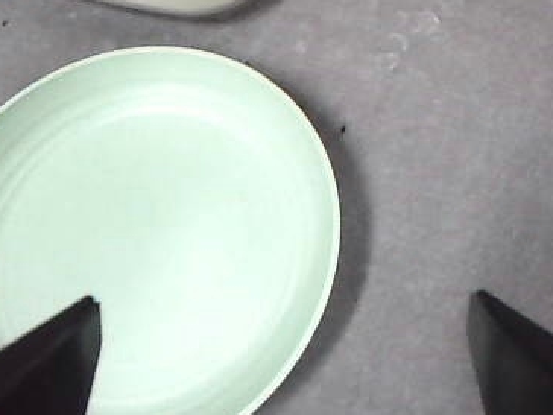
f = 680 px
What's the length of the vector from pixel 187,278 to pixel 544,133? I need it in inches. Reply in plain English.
From pixel 187,278 to pixel 544,133 it is 7.1in.
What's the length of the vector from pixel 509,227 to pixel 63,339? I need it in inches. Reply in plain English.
From pixel 509,227 to pixel 63,339 it is 9.6in.
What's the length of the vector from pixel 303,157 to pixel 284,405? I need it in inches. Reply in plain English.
From pixel 303,157 to pixel 284,405 it is 4.3in.
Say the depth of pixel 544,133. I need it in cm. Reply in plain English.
The estimated depth of pixel 544,133 from the camera is 32.2cm.
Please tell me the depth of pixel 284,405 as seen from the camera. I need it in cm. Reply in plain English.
From the lens, pixel 284,405 is about 29.8cm away.
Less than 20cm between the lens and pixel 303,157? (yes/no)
no
